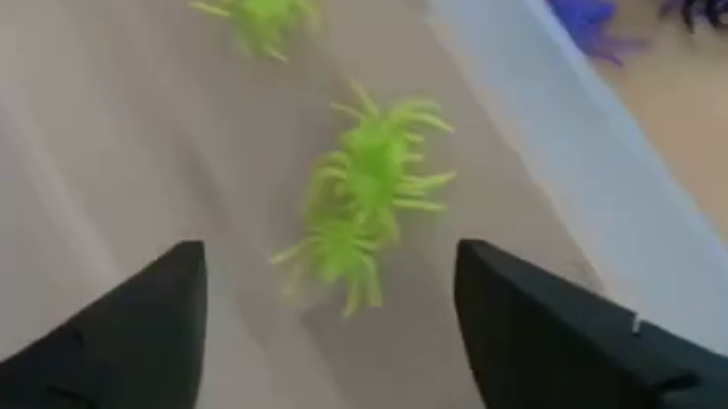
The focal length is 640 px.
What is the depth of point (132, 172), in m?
0.179
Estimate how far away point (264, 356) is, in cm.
16.9
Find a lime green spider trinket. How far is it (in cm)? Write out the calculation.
Position in the image: (366, 187)
Opposite edges: (341, 279), (411, 99)
Span in pixels = √((411 - 341)² + (279 - 99)²) = 193 px
Actual span ≈ 4.9 cm
Distance from the camera = focal length × actual span / span in pixels = 640 × 4.9 / 193 = 16.2 cm
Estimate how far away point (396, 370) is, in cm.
16.1
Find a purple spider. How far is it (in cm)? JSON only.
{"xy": [585, 10], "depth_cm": 15.0}
